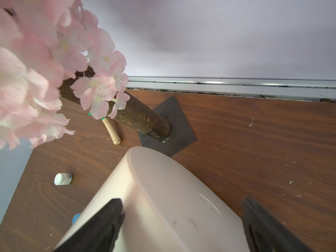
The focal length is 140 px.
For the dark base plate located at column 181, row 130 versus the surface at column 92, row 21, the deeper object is the dark base plate located at column 181, row 130.
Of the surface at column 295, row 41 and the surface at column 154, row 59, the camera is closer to the surface at column 295, row 41.
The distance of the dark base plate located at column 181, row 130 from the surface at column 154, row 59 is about 178 millimetres.
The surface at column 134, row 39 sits 310 millimetres from the camera.
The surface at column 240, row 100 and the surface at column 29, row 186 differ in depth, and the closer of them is the surface at column 240, row 100.
